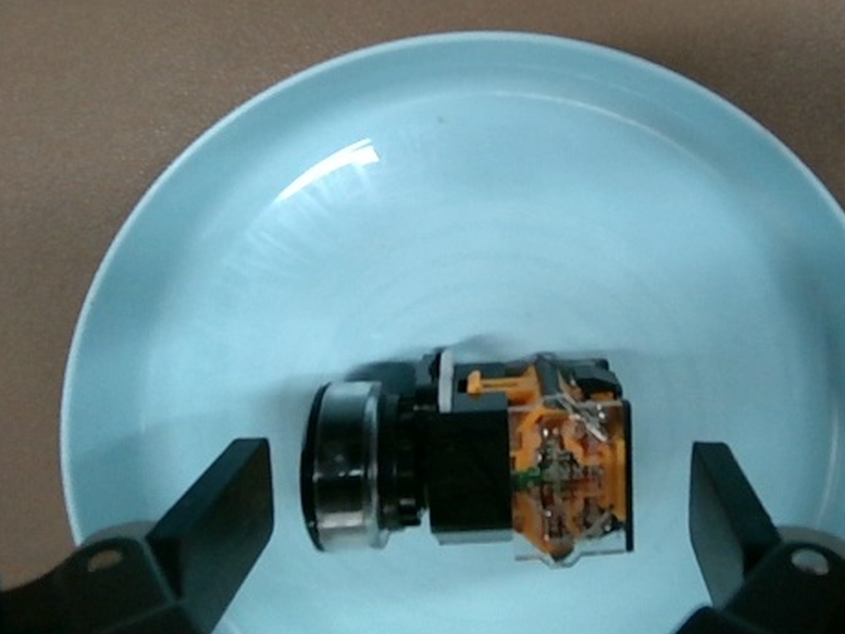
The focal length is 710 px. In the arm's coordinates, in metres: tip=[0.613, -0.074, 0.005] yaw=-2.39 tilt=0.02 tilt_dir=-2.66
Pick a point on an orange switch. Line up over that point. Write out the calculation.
Orange switch: pixel (484, 469)
Where the gripper would land: (481, 481)
Offset right in the picture ≈ 0.002 m
Offset up in the picture ≈ 0.013 m
Picture right, in the arm's axes = (cos(yaw), sin(yaw)) = (cos(-2.39), sin(-2.39)) = (-0.731, -0.683)
Picture up, in the arm's axes = (-sin(yaw), cos(yaw)) = (0.683, -0.731)
Move = offset right × picture right + offset up × picture up = 0.002 × (-0.731, -0.683) + 0.013 × (0.683, -0.731) = (0.007, -0.011) m
New position = tip + move = (0.613, -0.074) + (0.007, -0.011) = (0.620, -0.085) m
Length of the move = √(0.007² + (-0.011)²) = 0.013 m
Lined up to begin with (within 0.02 m)? 0.013 < 0.02, so yes
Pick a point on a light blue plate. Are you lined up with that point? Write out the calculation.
Light blue plate: pixel (484, 78)
Where the gripper would land: (481, 481)
Offset right in the picture ≈ 0.003 m
Offset up in the picture ≈ 0.091 m
Picture right, in the arm's axes = (cos(yaw), sin(yaw)) = (cos(-2.39), sin(-2.39)) = (-0.731, -0.683)
Picture up, in the arm's axes = (-sin(yaw), cos(yaw)) = (0.683, -0.731)
Move = offset right × picture right + offset up × picture up = 0.003 × (-0.731, -0.683) + 0.091 × (0.683, -0.731) = (0.060, -0.069) m
New position = tip + move = (0.613, -0.074) + (0.060, -0.069) = (0.673, -0.143) m
Length of the move = √(0.060² + (-0.069)²) = 0.091 m
Lined up (within 0.02 m)? 0.091 ≥ 0.02, so no
